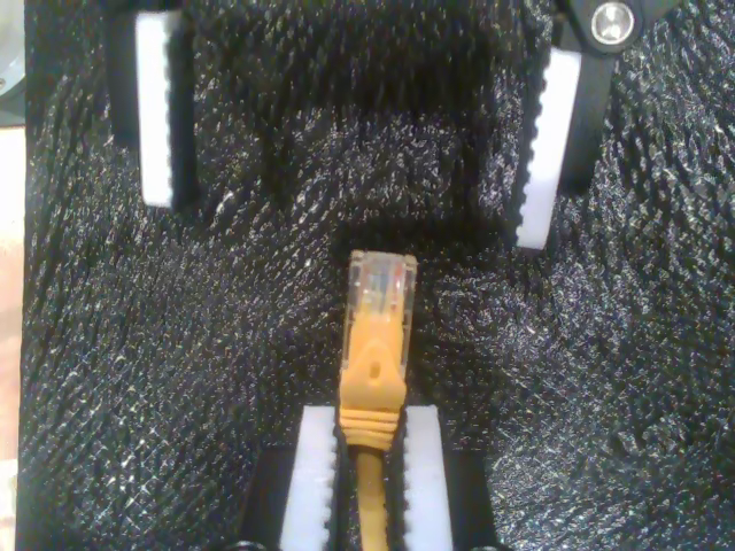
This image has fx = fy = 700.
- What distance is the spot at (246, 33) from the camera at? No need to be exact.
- The depth of the spot at (246, 33) is 425 mm.
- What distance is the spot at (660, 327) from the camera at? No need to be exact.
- The depth of the spot at (660, 327) is 386 mm.
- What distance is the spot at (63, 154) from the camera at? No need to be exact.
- The depth of the spot at (63, 154) is 430 mm.
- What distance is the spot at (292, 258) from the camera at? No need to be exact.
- The depth of the spot at (292, 258) is 407 mm.
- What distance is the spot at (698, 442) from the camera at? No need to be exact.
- The depth of the spot at (698, 442) is 379 mm.
